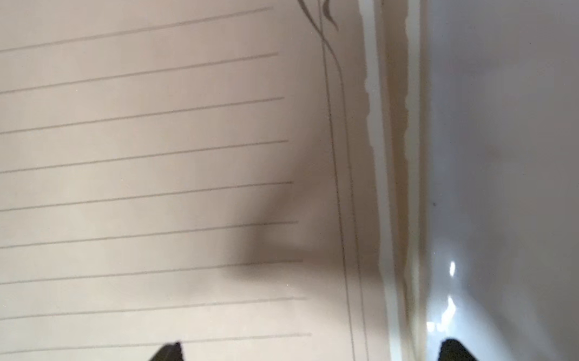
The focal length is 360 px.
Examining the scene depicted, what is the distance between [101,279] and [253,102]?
7.5cm

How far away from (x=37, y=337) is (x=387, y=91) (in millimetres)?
138

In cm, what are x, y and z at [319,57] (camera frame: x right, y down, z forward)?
(0.9, -3.2, 10.0)

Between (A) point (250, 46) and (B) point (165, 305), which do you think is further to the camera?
(B) point (165, 305)

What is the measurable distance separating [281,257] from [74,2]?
0.094 metres

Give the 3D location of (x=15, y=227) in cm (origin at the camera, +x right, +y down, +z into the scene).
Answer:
(-8.9, 1.4, 12.2)

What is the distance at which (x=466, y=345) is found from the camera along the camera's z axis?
0.374 feet

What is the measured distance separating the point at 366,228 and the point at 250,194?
3.6 centimetres

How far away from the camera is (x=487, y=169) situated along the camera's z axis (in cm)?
10.3

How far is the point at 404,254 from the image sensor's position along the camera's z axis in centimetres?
11.1

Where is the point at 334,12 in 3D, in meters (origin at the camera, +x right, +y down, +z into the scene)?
(0.012, -0.043, 0.096)

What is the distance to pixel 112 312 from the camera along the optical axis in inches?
4.95

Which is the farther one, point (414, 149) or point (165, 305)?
point (165, 305)

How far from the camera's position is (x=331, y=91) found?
10.1 centimetres

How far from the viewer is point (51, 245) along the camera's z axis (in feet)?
0.403

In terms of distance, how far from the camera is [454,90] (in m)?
0.099

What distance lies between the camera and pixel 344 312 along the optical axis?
0.115 meters

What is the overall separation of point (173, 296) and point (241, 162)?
48mm

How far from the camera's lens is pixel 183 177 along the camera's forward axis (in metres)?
0.113

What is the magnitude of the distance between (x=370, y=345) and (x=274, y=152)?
0.208 feet
